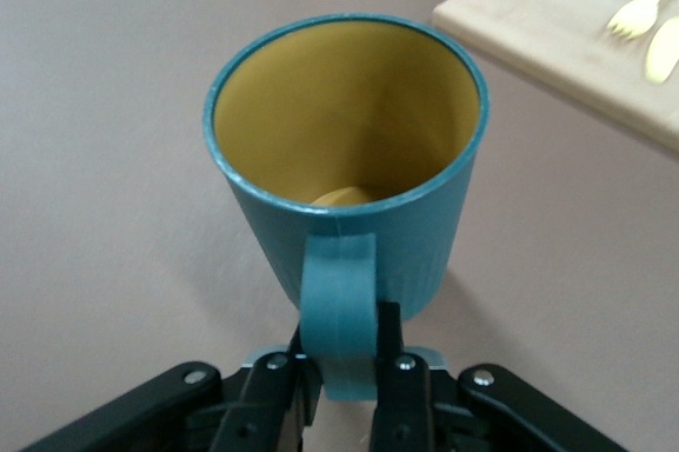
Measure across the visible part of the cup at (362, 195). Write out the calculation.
Physical size ≈ 6.8 cm
Edge pixels: (261, 244), (480, 139)
Size in the image = √((480 − 261)² + (244 − 139)²) = 243 px
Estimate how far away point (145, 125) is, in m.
0.305
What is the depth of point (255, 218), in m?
0.121
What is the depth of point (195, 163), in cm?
28.2
